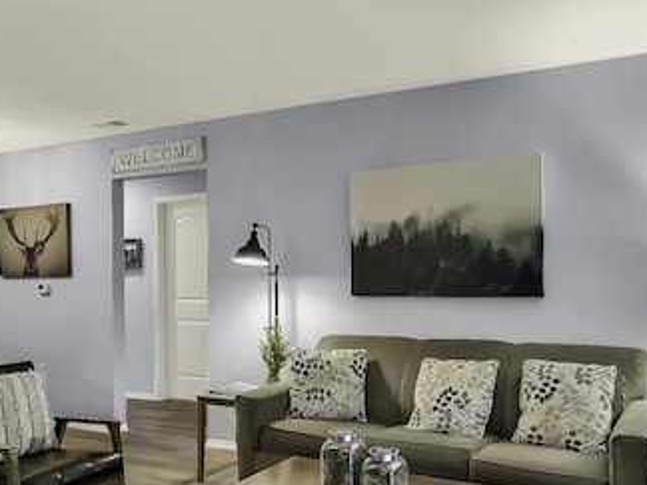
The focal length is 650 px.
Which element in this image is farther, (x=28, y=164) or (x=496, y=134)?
(x=28, y=164)

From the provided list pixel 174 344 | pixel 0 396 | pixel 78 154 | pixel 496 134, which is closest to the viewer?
pixel 0 396

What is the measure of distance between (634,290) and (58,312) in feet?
15.8

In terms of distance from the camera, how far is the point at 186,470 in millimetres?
4408

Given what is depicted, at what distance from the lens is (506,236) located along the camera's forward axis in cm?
385

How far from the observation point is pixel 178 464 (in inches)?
179

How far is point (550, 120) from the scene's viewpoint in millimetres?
3793

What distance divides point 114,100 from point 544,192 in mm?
2890

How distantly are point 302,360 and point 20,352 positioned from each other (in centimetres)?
357

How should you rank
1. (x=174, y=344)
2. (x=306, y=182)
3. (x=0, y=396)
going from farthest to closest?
(x=174, y=344) → (x=306, y=182) → (x=0, y=396)

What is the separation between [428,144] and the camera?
165 inches

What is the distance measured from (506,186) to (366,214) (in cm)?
95

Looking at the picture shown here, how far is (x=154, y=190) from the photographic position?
701 centimetres

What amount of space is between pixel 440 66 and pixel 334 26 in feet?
2.77

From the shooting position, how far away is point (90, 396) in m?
5.75

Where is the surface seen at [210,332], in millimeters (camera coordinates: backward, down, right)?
(-5054, 700, -857)

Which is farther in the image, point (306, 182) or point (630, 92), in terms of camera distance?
point (306, 182)

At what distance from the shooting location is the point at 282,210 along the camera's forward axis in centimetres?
477

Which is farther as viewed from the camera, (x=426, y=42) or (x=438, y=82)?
(x=438, y=82)

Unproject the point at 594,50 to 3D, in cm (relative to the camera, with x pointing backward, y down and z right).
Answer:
(-352, -103, 147)

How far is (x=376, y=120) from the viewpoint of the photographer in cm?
439

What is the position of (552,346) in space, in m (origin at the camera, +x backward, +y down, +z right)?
(-3.53, 0.58, 1.28)

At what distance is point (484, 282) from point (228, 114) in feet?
7.55
